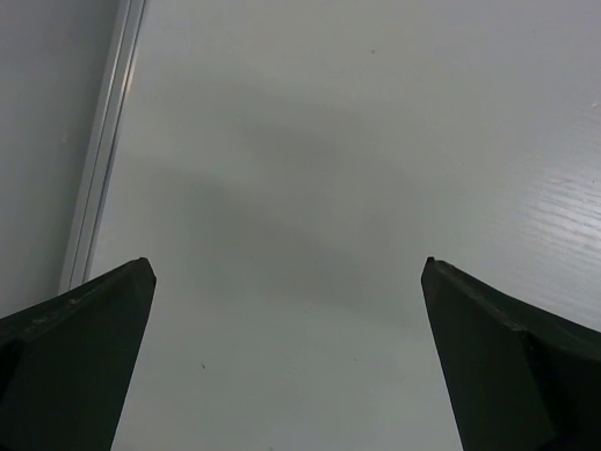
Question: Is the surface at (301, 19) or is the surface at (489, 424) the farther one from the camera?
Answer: surface at (301, 19)

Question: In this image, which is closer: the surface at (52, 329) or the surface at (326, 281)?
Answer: surface at (52, 329)

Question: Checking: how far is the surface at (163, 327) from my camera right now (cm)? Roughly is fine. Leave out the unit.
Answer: 32

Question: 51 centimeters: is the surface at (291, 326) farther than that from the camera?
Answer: No

